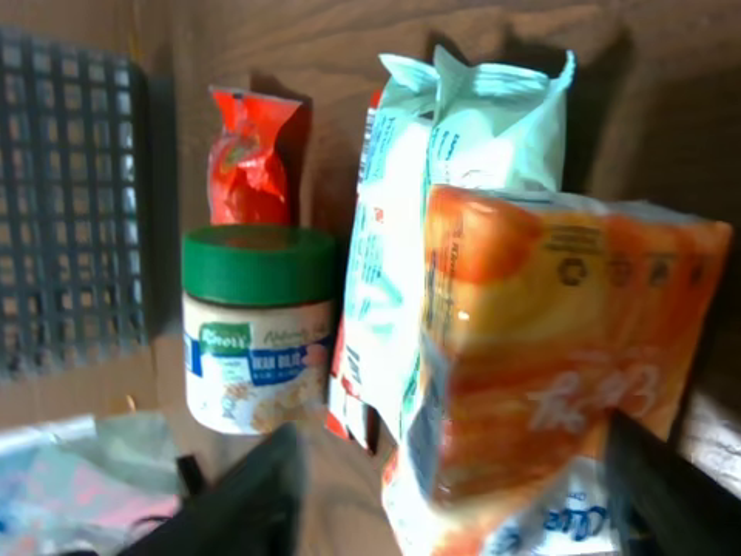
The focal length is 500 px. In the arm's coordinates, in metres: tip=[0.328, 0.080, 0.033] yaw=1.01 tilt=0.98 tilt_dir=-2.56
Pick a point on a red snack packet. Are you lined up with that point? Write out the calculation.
Red snack packet: pixel (247, 176)
Spot straight below the gripper: (600, 409)
Offset right in the image ≈ -0.201 m
Offset up in the image ≈ 0.073 m
Image right, in the arm's axes = (cos(yaw), sin(yaw)) = (cos(1.01), sin(1.01)) = (0.532, 0.847)
Image up, in the arm's axes = (-sin(yaw), cos(yaw)) = (-0.847, 0.532)
Move = offset right × image right + offset up × image up = -0.201 × (0.532, 0.847) + 0.073 × (-0.847, 0.532) = (-0.169, -0.131) m
Goal = tip + move = (0.328, 0.080) + (-0.169, -0.131) = (0.159, -0.051) m
Distance to move = √((-0.169)² + (-0.131)²) = 0.214 m
Lined up (within 0.02 m)? 0.214 ≥ 0.02, so no
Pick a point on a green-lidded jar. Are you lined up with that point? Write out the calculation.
Green-lidded jar: pixel (257, 264)
Spot straight below the gripper: (600, 409)
Offset right in the image ≈ -0.131 m
Offset up in the image ≈ 0.031 m
Image right, in the arm's axes = (cos(yaw), sin(yaw)) = (cos(1.01), sin(1.01)) = (0.532, 0.847)
Image up, in the arm's axes = (-sin(yaw), cos(yaw)) = (-0.847, 0.532)
Move = offset right × image right + offset up × image up = -0.131 × (0.532, 0.847) + 0.031 × (-0.847, 0.532) = (-0.096, -0.094) m
Goal = tip + move = (0.328, 0.080) + (-0.096, -0.094) = (0.232, -0.014) m
Distance to move = √((-0.096)² + (-0.094)²) = 0.134 m
Lined up (within 0.02 m)? 0.134 ≥ 0.02, so no
